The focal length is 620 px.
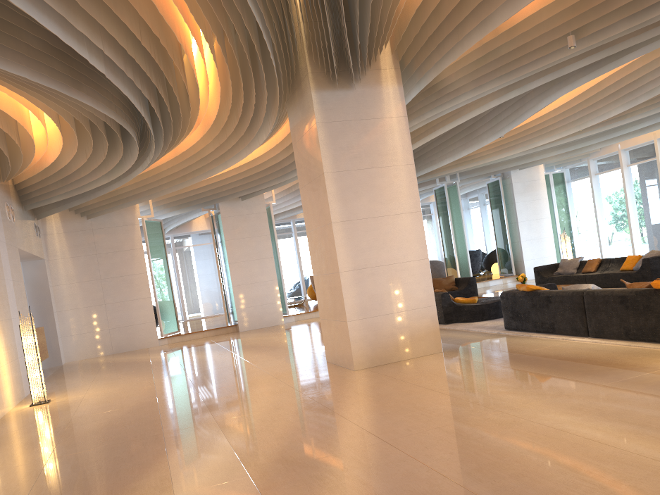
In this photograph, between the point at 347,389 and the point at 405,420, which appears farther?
the point at 347,389

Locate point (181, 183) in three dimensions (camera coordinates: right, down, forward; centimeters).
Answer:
(-318, -136, 1365)

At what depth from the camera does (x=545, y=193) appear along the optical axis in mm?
20062

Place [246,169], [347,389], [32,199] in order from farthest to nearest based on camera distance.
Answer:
[246,169] → [32,199] → [347,389]

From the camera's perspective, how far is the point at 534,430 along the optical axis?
13.6 ft

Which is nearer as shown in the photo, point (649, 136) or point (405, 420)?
point (405, 420)

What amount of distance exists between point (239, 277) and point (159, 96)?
7.38 meters

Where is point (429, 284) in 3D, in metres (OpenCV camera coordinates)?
(1.30, 0.49, 8.13)

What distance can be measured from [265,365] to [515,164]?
11.8 metres

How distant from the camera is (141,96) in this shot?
7945 mm

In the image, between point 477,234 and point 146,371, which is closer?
point 146,371

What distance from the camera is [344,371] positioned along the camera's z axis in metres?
7.84

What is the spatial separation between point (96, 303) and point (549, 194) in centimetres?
1436

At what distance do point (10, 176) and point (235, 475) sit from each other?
9.59m

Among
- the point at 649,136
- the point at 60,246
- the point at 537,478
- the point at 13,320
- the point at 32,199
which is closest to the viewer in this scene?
the point at 537,478

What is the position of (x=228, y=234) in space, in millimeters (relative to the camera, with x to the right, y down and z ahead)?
(-2726, -351, 17030)

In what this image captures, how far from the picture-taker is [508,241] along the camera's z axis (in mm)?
19923

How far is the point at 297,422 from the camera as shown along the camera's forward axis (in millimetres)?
5502

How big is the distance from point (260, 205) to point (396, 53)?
9605mm

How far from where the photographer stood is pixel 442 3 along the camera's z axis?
6709 mm

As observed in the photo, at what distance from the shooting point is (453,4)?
6.45 meters

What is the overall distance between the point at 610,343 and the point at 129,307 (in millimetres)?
12742

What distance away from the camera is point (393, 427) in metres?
4.82
